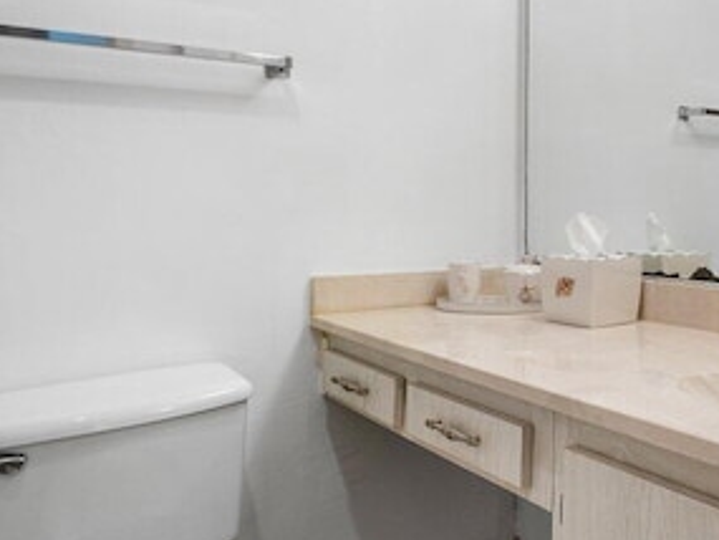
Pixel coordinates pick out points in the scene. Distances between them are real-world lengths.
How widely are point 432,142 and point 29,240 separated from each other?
869 mm

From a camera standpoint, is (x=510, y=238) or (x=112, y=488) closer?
(x=112, y=488)

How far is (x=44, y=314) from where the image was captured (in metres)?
1.44

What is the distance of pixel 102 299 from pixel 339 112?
2.02 ft

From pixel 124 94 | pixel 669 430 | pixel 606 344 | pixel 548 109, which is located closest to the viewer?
pixel 669 430

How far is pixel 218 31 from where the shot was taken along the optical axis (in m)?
1.53

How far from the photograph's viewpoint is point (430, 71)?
175 centimetres

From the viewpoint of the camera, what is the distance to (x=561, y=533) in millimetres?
929

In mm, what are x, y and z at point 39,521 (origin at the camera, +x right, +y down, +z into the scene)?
(-468, 379, 1233)

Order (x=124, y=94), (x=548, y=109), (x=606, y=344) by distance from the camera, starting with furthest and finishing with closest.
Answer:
(x=548, y=109), (x=124, y=94), (x=606, y=344)

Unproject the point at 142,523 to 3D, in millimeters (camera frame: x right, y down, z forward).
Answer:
(-338, 413, 1293)

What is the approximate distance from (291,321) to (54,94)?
0.62m

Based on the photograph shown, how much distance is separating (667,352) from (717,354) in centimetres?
8

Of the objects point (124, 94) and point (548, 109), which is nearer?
point (124, 94)

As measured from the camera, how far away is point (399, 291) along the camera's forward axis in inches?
67.9

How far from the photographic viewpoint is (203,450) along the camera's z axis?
1.33m

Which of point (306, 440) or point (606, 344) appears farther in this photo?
point (306, 440)

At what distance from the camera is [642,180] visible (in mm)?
1571

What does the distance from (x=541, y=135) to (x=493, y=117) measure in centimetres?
13

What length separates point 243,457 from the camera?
4.94 feet

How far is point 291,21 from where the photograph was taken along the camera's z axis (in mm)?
1594

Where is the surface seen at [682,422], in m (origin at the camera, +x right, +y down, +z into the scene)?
(0.35, 0.17, 0.74)

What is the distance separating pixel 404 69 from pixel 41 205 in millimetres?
813
